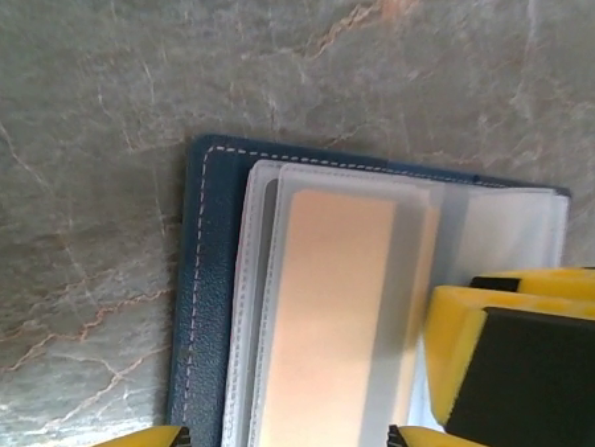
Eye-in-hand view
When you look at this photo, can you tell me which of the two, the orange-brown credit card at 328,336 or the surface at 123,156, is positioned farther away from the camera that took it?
The orange-brown credit card at 328,336
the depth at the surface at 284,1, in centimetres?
12.9cm
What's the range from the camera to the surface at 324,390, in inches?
5.6in
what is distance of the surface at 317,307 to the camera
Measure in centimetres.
13.6cm
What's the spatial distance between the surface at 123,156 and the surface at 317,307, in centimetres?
6.1cm
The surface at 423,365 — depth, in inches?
6.4in
